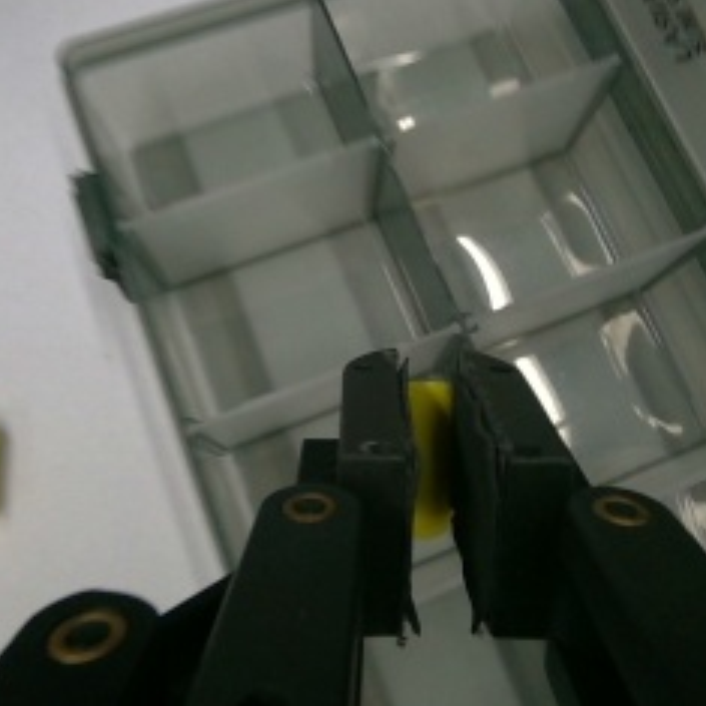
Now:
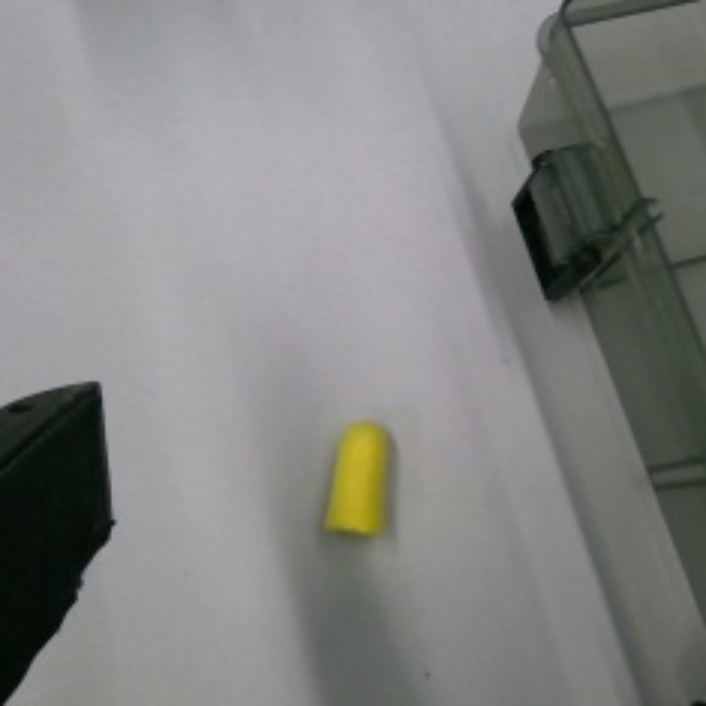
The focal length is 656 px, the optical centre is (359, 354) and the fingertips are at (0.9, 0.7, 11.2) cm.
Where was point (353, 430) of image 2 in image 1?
out of view
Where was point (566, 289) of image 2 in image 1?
[129, 292]
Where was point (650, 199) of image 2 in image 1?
[124, 217]
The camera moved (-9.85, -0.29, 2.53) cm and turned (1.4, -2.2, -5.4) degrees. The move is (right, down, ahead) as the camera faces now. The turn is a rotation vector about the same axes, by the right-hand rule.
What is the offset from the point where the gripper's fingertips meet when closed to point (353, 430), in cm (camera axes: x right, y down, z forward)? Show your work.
In image 1: out of view, so can't triangulate
Estimated depth ~ 14.6 cm
Right of the camera = (x - centre x) * depth / focal length = (353 - 359) * 14.6 / 656 = -0.1 cm
Down from the camera = (y - centre y) * depth / focal length = (430 - 354) * 14.6 / 656 = 1.7 cm
Offset = (right, down, depth) - fingertips = (-0.1, 1.7, 14.6) - (0.9, 0.7, 11.2) = (-1.0, 1.0, 3.4) cm
If I closed now, would that point be between the fingertips? no
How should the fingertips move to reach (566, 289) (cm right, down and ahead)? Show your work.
In image 1: (129, 292)
Lens distortion: small
Corrected for the turn = (129, 292) rotated by (-1.4, 2.2, 5.4) degrees = (163, 289)
Parallax in x = 163 - 566 = -403 px
Pixels from centre = 163 - 359 = -196 px
Depth = (focal length * move right - pixels from centre * move ahead) / parallax = (656 * (-9.85) - (-196) * 2.53) / (-403) = (-6461.6 - (-495.88)) / (-403) = -5965.72 / (-403) = 14.8 cm
Right of the camera = (x - centre x) * depth / focal length = (566 - 359) * 14.8 / 656 = 4.7 cm
Down from the camera = (y - centre y) * depth / focal length = (289 - 354) * 14.8 / 656 = -1.5 cm
Offset = (right, down, depth) - fingertips = (4.7, -1.5, 14.8) - (0.9, 0.7, 11.2) = (3.8, -2.2, 3.6) cm
If I closed now, would that point be between the fingertips? no
